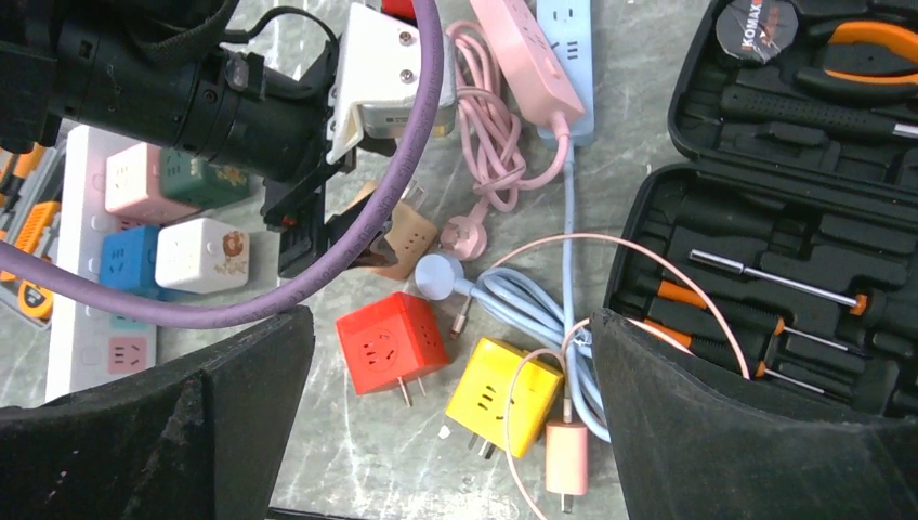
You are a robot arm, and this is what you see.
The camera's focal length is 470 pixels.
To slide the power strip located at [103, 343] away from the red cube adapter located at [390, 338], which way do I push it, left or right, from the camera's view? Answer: Left.
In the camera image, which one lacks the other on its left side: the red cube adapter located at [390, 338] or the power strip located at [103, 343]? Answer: The power strip.
